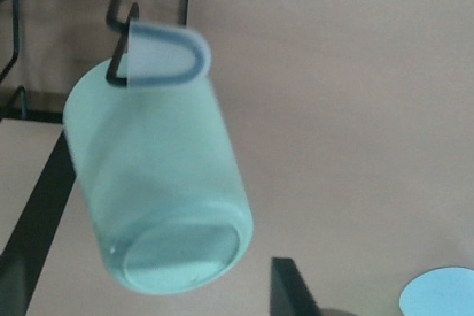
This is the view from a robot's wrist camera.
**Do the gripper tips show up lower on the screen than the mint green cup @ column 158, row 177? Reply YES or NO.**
YES

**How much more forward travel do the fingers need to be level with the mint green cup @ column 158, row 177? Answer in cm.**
1.2

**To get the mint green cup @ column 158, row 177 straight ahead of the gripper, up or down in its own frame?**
up

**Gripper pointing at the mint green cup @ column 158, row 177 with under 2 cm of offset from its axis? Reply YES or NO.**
NO

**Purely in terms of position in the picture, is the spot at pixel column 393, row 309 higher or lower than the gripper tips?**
lower

